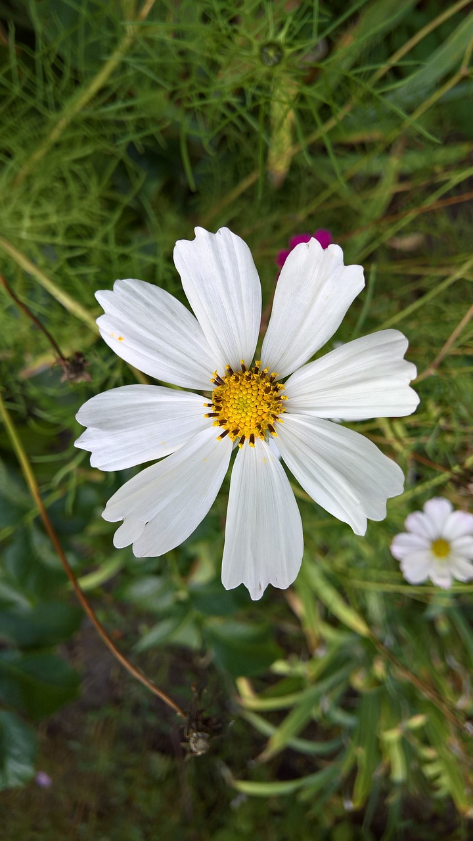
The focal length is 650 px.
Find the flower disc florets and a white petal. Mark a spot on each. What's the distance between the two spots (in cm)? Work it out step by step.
Flower disc florets: at (247, 403), depth: about 14.4 cm
White petal: at (260, 525), depth: about 14.0 cm
Offset across the image: about 2.6 cm
Depth offset = 14.4 - 14.0 = 0.4 cm
Total distance = sqrt(offset across the image^2 + depth offset^2) = sqrt(2.6^2 + 0.4^2) = 2.6 cm
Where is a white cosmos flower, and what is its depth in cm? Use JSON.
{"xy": [245, 407], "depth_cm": 14.3}
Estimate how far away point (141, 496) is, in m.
0.13
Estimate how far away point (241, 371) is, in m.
0.15
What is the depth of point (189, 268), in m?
0.13
